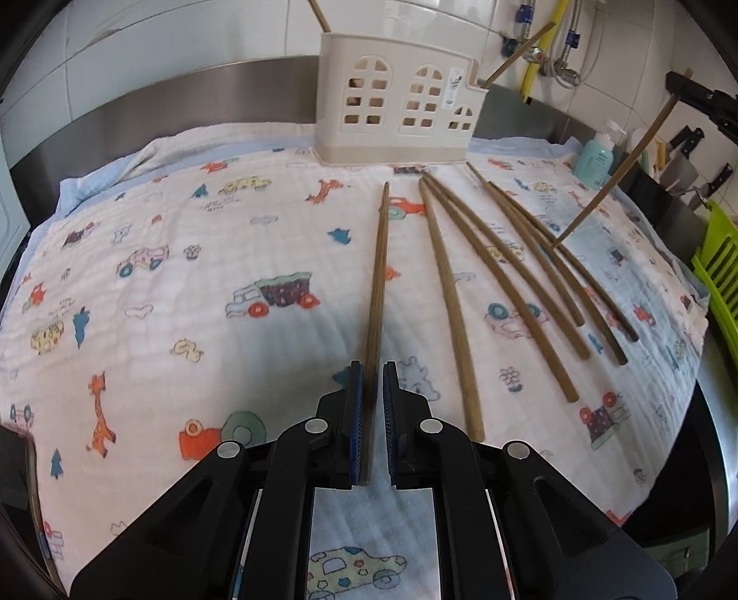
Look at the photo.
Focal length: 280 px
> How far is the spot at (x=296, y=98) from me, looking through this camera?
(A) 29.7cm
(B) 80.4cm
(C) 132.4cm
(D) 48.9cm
(A)
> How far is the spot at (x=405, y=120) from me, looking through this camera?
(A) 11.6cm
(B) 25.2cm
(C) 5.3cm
(B)
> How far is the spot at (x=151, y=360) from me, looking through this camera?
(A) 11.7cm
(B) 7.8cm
(A)
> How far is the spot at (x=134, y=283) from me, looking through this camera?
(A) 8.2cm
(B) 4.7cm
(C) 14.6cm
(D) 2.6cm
(C)
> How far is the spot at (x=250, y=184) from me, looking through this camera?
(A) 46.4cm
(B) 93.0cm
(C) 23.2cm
(C)
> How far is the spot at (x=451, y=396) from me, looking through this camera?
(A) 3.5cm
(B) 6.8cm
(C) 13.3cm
(C)
